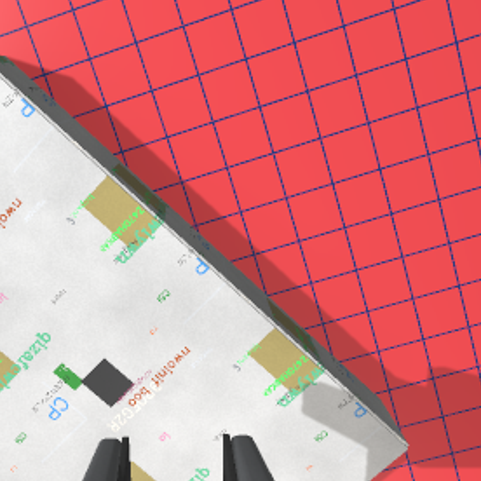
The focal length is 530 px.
With 4.5 inches more along my pointing direction, would I still be short of the book? Answer: no
What's the vertical misalignment between the gripper heading and the spot at pixel [75, 199], seen in the wrist cam? Round it. Answer in a sentence. Answer: For the arm to point straight at the spot at pixel [75, 199], its up/down shift in the gripper's own frame is 2 inches up.
Tell me whether the hand should shift up or down, as the wrist camera sees it, to point at the spot at pixel [54, 270]. Answer in a sentence. Answer: Going by the hand-eye camera, the hand must shift toward the spot at pixel [54, 270] up.
